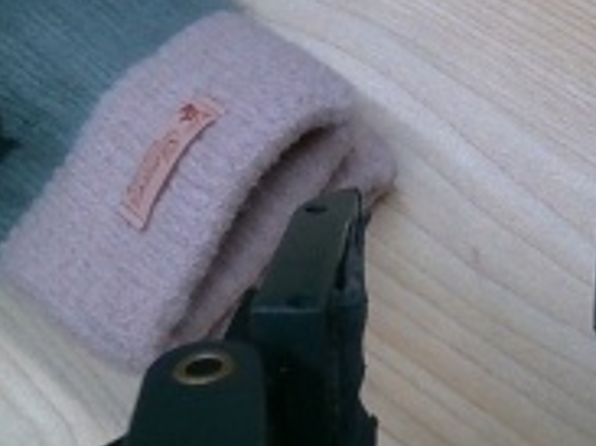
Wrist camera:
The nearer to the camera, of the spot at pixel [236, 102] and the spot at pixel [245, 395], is the spot at pixel [245, 395].
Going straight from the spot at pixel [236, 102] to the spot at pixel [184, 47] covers 24 mm.
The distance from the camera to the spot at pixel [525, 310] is 169 mm.
